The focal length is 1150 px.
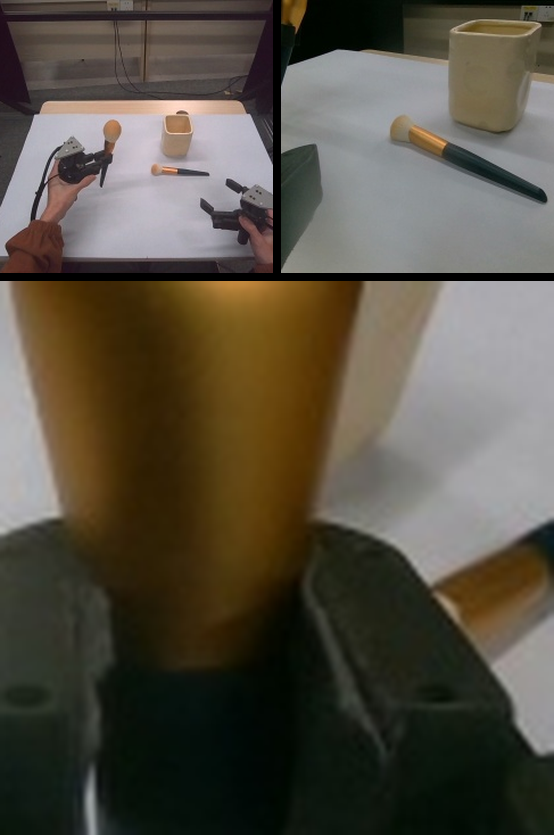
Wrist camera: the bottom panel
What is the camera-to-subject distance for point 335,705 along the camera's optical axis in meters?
0.078

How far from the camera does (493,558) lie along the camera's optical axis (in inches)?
11.94

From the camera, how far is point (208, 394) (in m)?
0.075

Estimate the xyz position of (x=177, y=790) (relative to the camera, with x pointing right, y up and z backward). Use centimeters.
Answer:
(-0.8, -1.7, -8.3)

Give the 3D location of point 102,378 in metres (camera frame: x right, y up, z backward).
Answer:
(-0.012, 0.012, -0.076)

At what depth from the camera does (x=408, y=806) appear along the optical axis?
0.074 metres

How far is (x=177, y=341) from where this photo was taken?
7.4 cm

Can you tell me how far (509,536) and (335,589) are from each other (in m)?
0.264

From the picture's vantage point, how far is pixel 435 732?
0.240 feet

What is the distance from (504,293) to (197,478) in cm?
42.9

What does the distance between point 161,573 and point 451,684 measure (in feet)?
0.067

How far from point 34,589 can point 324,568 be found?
0.022 metres

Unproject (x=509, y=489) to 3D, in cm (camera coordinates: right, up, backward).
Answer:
(6.8, 2.1, -36.5)

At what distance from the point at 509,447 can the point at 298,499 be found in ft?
1.025

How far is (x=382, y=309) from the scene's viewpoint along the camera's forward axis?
298mm

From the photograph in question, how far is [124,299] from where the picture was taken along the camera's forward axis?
0.073 meters

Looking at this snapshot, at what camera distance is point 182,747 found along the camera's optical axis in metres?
0.083
